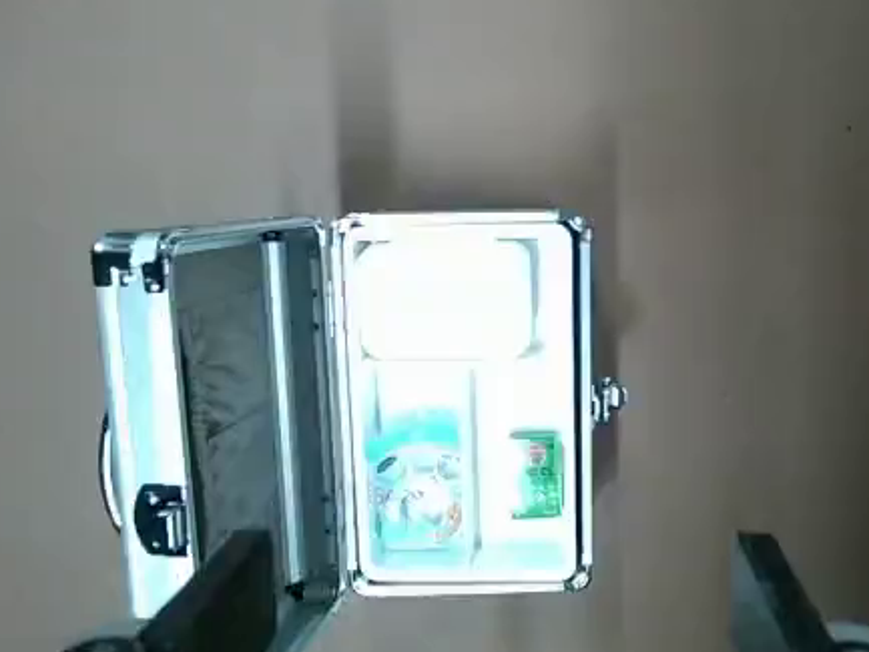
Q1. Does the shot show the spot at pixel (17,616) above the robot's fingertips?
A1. No

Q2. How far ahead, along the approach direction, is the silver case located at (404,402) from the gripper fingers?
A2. Approx. 36.8 centimetres

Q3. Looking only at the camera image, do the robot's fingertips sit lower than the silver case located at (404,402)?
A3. Yes

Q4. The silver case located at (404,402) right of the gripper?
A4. No

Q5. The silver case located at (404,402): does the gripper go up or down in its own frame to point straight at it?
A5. Down

